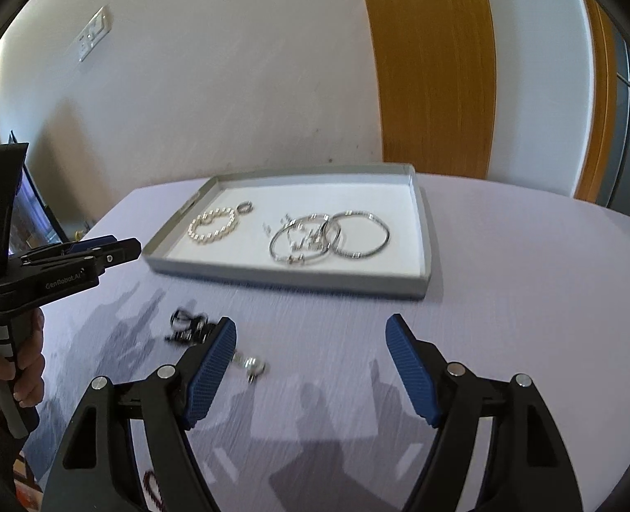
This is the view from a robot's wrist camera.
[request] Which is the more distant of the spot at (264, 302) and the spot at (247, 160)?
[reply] The spot at (247, 160).
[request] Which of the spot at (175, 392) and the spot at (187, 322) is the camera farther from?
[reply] The spot at (187, 322).
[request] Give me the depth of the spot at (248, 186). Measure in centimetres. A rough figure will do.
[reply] About 37 centimeters.
